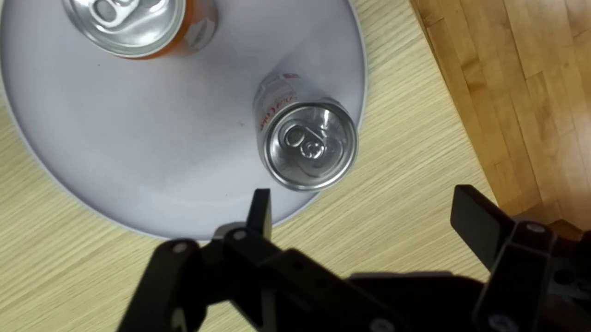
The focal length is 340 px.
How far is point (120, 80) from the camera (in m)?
0.257
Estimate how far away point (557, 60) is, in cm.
101.2
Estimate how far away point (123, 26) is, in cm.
15.3
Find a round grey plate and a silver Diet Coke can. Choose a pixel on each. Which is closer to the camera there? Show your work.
Round grey plate: at (139, 152), depth: about 27.7 cm
Silver Diet Coke can: at (311, 145), depth: about 18.3 cm
Depths: 18.3 < 27.7
Closer: silver Diet Coke can
